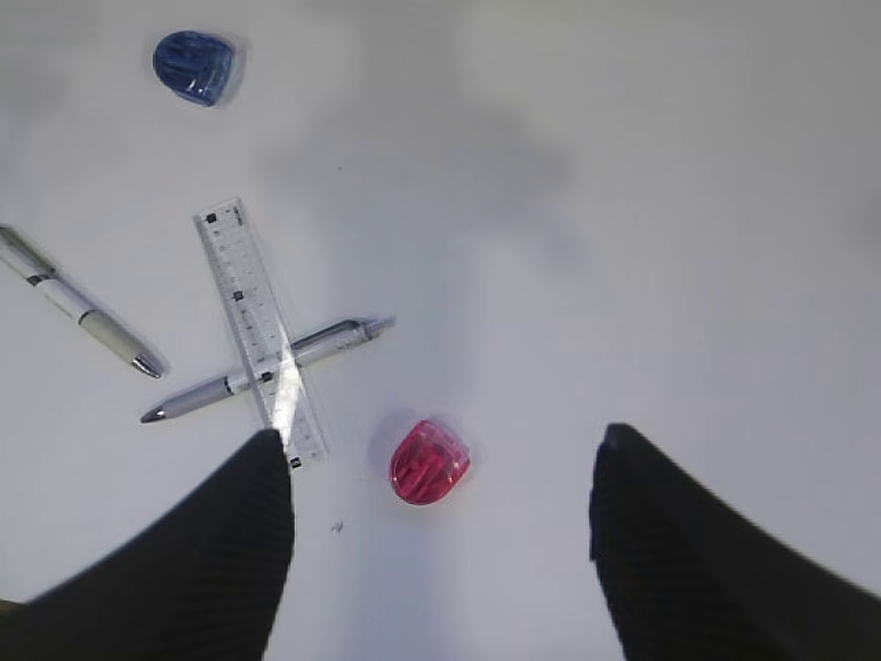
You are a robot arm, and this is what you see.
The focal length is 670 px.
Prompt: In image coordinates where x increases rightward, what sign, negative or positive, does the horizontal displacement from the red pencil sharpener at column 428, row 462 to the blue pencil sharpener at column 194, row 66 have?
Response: Negative.

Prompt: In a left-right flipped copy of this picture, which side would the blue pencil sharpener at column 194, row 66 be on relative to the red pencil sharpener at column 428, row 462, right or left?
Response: Right.

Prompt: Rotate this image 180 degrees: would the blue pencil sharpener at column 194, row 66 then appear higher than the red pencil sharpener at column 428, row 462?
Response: No.

